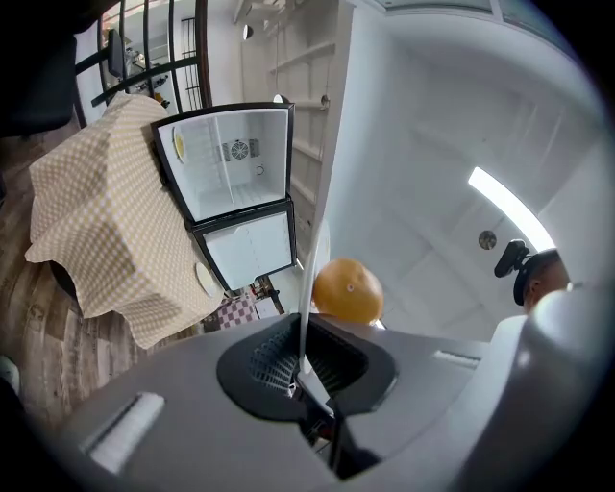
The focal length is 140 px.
<question>Could you figure out which of the point at column 374, row 221 and the point at column 325, row 210 is farther away?</question>
<answer>the point at column 374, row 221</answer>
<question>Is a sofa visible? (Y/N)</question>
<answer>N</answer>
